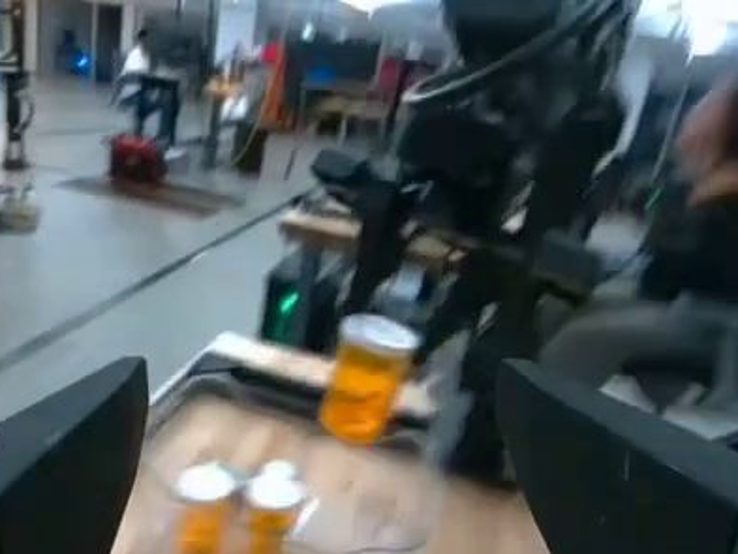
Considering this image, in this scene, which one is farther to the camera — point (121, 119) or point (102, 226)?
point (121, 119)

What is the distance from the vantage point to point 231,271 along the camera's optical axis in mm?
3774

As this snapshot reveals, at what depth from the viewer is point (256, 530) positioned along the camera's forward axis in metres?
0.519

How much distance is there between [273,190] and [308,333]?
3.868 meters

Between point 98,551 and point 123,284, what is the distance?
11.363ft

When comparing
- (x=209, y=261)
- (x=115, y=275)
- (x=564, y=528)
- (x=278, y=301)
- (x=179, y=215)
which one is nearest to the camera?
(x=564, y=528)

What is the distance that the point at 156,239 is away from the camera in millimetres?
4077

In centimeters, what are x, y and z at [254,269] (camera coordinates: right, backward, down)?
(-74.9, -389.2, -4.8)

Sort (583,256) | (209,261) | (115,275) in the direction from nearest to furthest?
(583,256) < (115,275) < (209,261)

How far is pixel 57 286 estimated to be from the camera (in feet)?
10.080

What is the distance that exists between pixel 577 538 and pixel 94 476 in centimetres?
6.7

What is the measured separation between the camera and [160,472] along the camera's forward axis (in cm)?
61.4

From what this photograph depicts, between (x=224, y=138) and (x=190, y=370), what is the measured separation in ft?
16.584

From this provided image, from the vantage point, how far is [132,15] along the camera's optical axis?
5272mm

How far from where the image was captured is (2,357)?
2313mm

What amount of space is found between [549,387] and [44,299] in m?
3.267

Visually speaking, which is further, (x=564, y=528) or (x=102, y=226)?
(x=102, y=226)

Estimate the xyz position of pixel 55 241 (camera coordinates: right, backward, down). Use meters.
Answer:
(-2.038, -3.710, -0.234)

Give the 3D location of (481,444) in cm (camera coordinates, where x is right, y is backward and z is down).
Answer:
(12.8, -73.2, 19.5)

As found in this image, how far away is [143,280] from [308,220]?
1.898m

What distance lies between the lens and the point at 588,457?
86mm

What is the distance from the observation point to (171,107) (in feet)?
17.860

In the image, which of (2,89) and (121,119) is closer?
(2,89)
